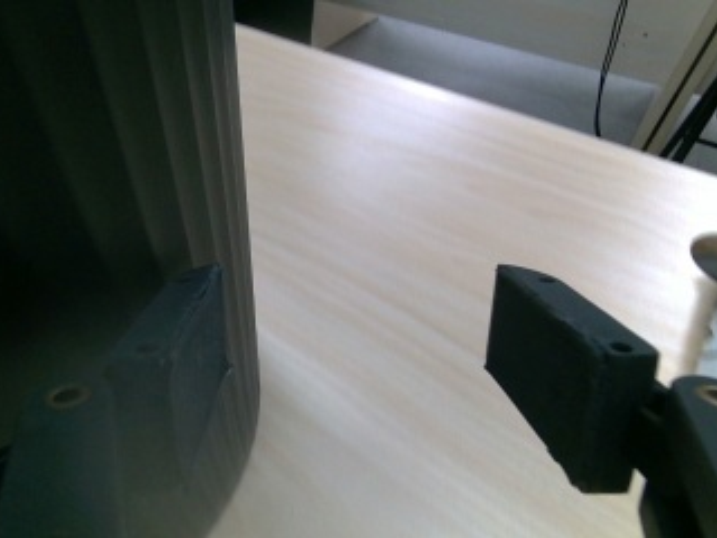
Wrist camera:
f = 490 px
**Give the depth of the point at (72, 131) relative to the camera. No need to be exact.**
7 cm.

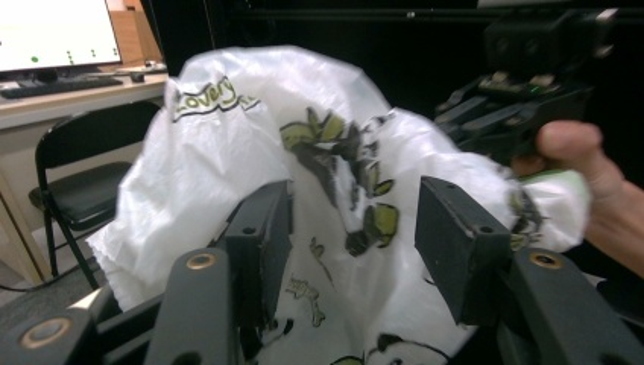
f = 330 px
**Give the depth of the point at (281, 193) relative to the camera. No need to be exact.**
10 cm.

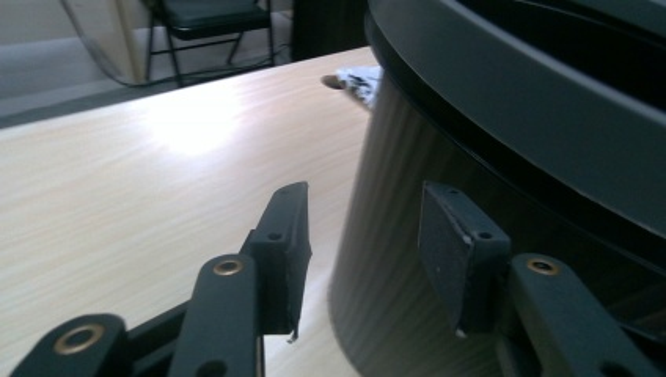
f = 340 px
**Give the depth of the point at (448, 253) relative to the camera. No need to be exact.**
8 cm.

